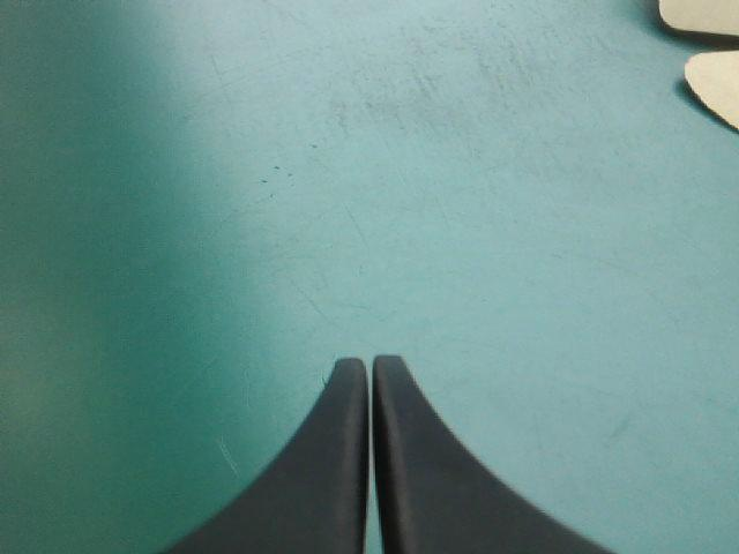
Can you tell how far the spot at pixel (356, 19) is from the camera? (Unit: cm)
45.6 cm.
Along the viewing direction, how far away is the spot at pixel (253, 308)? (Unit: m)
0.310 m.
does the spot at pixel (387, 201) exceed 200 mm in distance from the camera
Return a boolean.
True
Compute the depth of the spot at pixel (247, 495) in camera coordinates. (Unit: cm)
7.0 cm.
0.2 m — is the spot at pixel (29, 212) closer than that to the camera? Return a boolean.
False
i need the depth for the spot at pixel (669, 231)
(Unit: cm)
34.1 cm.
